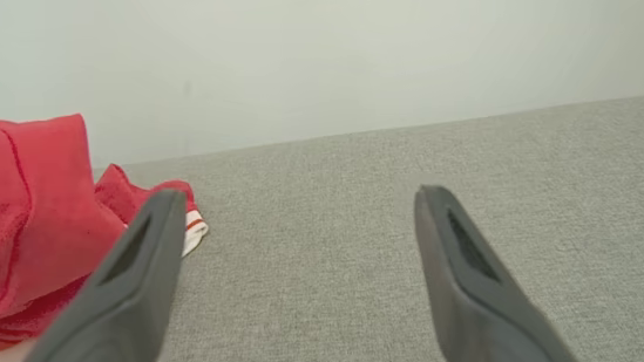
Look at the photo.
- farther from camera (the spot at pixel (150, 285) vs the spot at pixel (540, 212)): the spot at pixel (540, 212)
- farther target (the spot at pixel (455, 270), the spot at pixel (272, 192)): the spot at pixel (272, 192)
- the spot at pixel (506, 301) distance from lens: 8.2 centimetres
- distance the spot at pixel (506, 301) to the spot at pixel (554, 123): 38.1 centimetres
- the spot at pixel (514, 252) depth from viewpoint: 28.4 centimetres
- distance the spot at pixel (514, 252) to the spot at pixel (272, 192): 15.8 centimetres
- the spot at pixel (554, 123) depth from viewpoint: 42.8 centimetres
